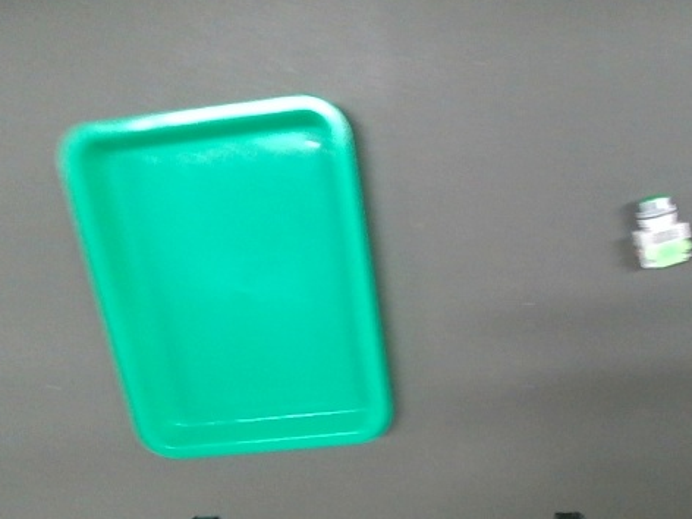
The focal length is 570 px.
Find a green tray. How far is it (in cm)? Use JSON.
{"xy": [219, 214], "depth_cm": 54.5}
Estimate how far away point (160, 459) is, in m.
0.627
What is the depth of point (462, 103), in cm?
50.8
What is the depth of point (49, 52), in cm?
51.0
